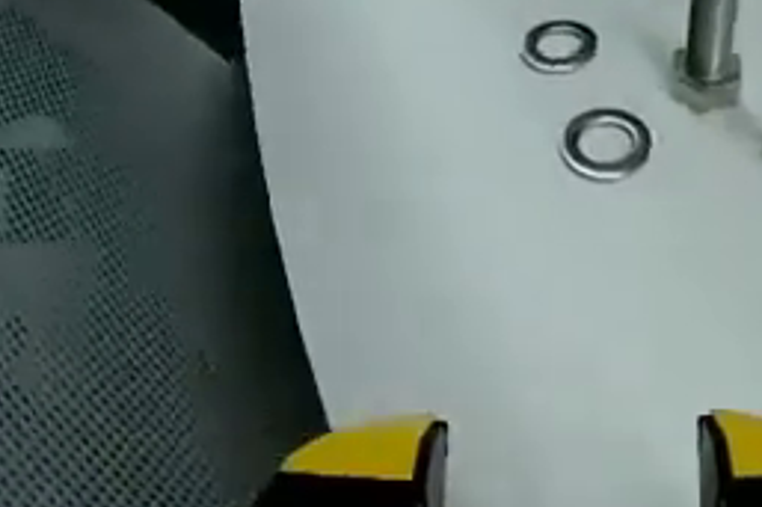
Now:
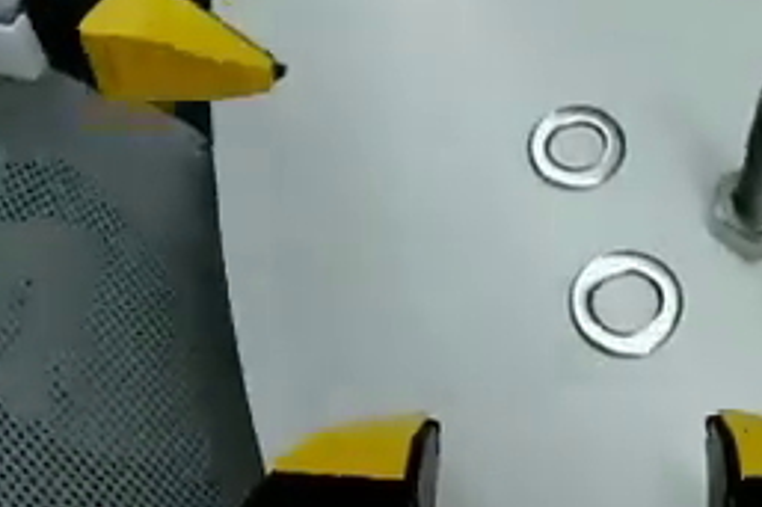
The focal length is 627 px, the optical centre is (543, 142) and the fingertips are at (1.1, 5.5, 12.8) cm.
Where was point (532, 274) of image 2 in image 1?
[525, 138]
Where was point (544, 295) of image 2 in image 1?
[536, 149]
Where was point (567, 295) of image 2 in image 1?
[556, 143]
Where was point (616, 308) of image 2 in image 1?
[597, 147]
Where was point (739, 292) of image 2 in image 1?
[696, 135]
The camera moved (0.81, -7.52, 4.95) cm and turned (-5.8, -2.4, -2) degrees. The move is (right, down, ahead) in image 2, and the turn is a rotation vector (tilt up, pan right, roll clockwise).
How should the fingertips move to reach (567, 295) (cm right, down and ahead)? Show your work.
Match in image 1: (556, 143)
Lens distortion: small
Corrected for the turn = (556, 143) rotated by (5.8, 2.4, 2) degrees = (584, 80)
Shift in y = 80 - 295 = -215 px
Pixels from centre = 80 - 142 = -62 px
Depth = (focal length · move down - pixels from centre · move ahead) / shift = (627 · (-7.52) - (-62) · 4.95) / (-215) = (-4715.04 - (-306.9)) / (-215) = -4408.14 / (-215) = 20.5 cm
Right of the camera = (x - centre x) · depth / focal length = (567 - 543) · 20.5 / 627 = 0.8 cm
Down from the camera = (y - centre y) · depth / focal length = (295 - 142) · 20.5 / 627 = 5.0 cm
From the fingertips = (right, down, depth) - fingertips = (0.8, 5.0, 20.5) - (1.1, 5.5, 12.8) = (-0.3, -0.5, 7.7) cm
Between the fingers? no
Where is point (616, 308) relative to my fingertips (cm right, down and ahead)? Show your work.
Match in image 1: (597, 147)
Lens distortion: small
Corrected for the turn = (597, 147) rotated by (5.8, 2.4, 2) degrees = (625, 86)
Shift in y = 86 - 308 = -222 px
Pixels from centre = 86 - 142 = -56 px
Depth = (focal length · move down - pixels from centre · move ahead) / shift = (627 · (-7.52) - (-56) · 4.95) / (-222) = (-4715.04 - (-277.2)) / (-222) = -4437.84 / (-222) = 20.0 cm
Right of the camera = (x - centre x) · depth / focal length = (616 - 543) · 20.0 / 627 = 2.3 cm
Down from the camera = (y - centre y) · depth / focal length = (308 - 142) · 20.0 / 627 = 5.3 cm
From the fingertips = (right, down, depth) - fingertips = (2.3, 5.3, 20.0) - (1.1, 5.5, 12.8) = (1.2, -0.2, 7.2) cm
Between the fingers? no
